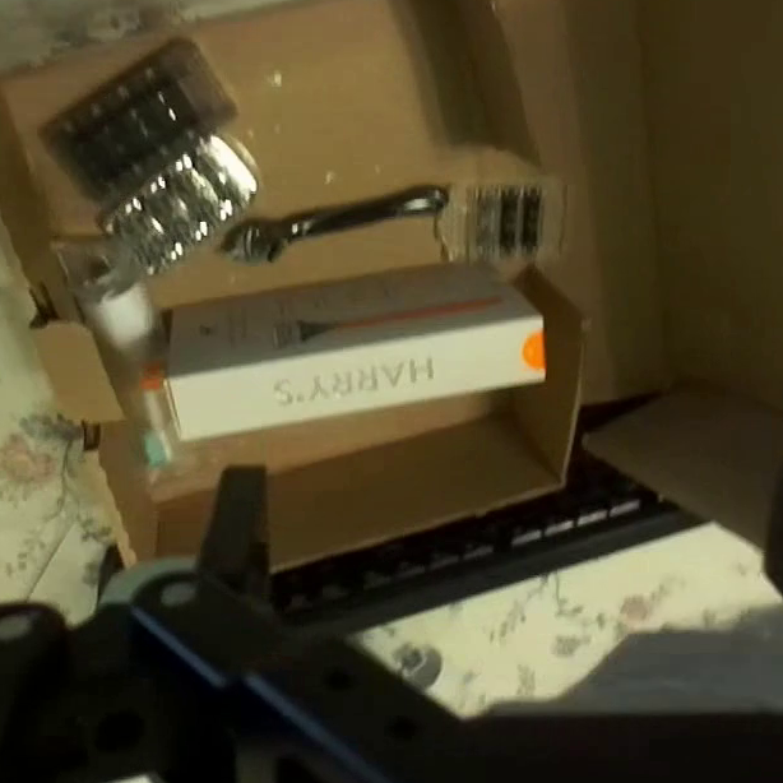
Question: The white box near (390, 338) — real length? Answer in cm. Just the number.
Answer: 18.6

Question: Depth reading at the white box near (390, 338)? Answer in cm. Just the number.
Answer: 46.0

